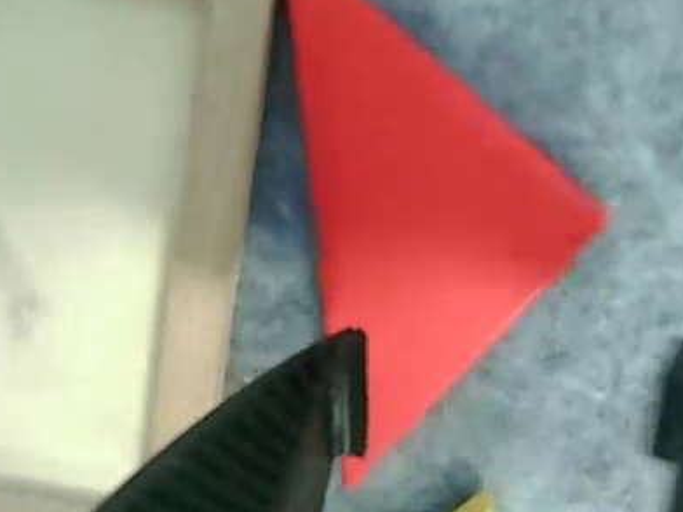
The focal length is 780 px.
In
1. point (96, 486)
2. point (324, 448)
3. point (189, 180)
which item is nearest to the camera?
point (324, 448)

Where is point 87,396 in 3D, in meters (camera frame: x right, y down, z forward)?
(-0.047, 0.026, 0.154)

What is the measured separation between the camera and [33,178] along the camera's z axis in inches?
5.58

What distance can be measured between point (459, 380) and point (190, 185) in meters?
0.060

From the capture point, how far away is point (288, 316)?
146mm

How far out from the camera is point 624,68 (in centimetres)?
12.5

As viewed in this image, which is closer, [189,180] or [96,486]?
[189,180]

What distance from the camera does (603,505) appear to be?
15.2cm

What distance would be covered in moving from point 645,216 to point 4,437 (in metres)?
0.126

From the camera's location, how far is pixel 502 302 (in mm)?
136

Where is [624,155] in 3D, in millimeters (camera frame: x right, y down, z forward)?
(48, -17, 130)

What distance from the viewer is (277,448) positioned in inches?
3.87

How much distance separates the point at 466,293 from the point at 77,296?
7.0cm

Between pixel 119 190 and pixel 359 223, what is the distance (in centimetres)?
4.2

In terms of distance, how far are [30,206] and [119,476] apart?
0.055m

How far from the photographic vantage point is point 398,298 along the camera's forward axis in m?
0.139

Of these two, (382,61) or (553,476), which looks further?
(553,476)

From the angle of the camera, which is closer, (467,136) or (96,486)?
(467,136)

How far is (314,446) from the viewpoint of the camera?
4.09 inches

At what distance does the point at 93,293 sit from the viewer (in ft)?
0.484

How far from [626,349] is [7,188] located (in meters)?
0.113

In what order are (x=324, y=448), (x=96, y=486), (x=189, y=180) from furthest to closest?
1. (x=96, y=486)
2. (x=189, y=180)
3. (x=324, y=448)

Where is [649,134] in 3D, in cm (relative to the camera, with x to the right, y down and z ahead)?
(5.2, -2.0, 12.8)
